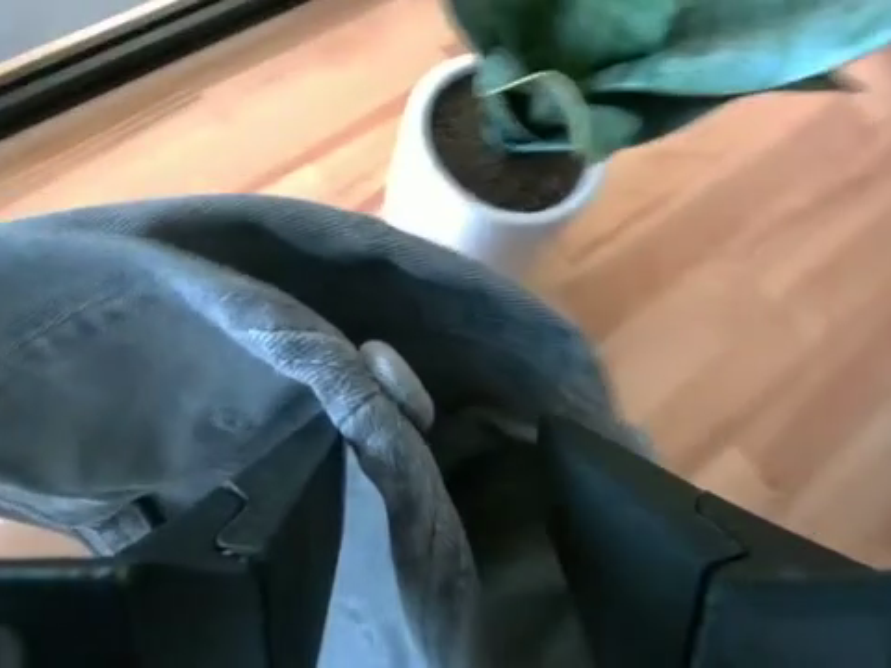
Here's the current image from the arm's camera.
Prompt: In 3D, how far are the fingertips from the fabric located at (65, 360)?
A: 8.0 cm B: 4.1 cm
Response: A

